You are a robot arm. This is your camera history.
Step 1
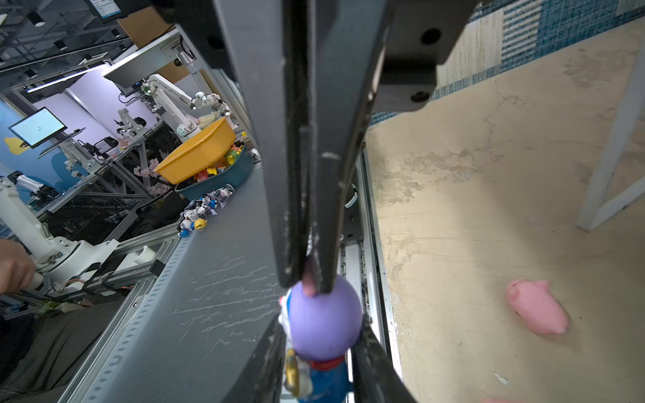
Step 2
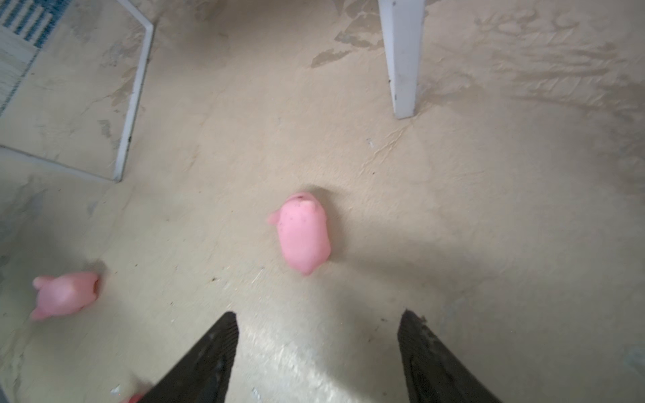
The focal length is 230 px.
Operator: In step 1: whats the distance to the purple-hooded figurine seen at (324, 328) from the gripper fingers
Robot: It measures 0.03 m.
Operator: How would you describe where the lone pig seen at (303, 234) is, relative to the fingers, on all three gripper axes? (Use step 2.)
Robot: About 0.01 m to the left, 0.01 m up and 0.05 m forward.
